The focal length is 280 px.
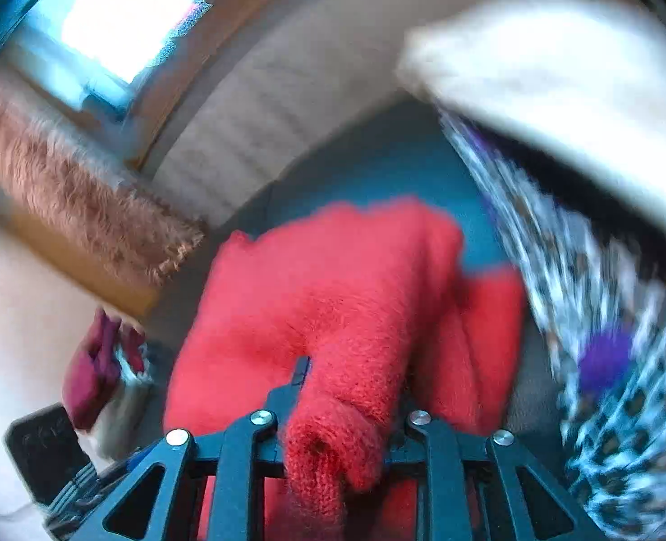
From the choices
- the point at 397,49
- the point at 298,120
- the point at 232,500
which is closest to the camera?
the point at 232,500

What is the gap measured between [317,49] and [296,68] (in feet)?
0.222

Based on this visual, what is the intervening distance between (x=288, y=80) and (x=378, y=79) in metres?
0.204

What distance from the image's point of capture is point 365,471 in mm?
63

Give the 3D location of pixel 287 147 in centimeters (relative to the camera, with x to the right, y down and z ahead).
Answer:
(-11.7, -32.0, 66.2)

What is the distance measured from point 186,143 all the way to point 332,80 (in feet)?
1.446

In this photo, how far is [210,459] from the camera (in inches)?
2.41

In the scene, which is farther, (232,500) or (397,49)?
(397,49)

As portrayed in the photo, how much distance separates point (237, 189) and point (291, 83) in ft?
1.193

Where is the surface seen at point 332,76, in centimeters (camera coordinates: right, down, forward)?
(-0.4, -43.2, 50.2)

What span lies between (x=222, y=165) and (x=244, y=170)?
7.1 cm

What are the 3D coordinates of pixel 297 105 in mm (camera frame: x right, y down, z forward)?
(-84, -393, 568)

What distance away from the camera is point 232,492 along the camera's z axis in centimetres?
4.5

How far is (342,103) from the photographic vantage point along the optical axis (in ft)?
1.810

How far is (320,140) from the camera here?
63.9cm

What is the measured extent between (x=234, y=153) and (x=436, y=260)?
2.343 ft

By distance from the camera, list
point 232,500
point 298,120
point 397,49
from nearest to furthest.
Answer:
point 232,500 → point 397,49 → point 298,120

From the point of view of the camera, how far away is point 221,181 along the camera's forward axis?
2.471 ft

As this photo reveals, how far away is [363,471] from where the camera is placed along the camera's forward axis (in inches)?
2.49

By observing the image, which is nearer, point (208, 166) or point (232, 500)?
point (232, 500)

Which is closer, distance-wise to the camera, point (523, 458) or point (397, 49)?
point (523, 458)

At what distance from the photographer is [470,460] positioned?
6.0 centimetres

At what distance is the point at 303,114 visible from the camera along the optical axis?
0.587 metres
